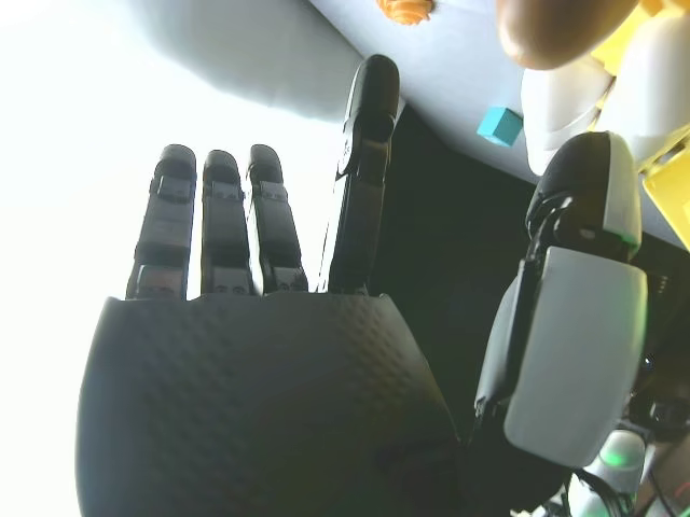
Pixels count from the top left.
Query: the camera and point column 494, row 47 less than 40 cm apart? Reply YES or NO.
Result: YES
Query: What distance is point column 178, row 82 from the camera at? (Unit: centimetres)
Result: roughly 27.8 cm
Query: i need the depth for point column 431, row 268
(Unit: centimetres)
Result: roughly 65.7 cm
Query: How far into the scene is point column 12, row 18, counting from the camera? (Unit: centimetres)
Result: roughly 19.9 cm
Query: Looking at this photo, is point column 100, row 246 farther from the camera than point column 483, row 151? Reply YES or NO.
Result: NO
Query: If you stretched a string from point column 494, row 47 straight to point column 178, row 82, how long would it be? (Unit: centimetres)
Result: roughly 25.3 cm
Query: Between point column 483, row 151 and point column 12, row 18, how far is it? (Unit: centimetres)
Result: roughly 56.7 cm
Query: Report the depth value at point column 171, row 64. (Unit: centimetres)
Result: roughly 26.9 cm
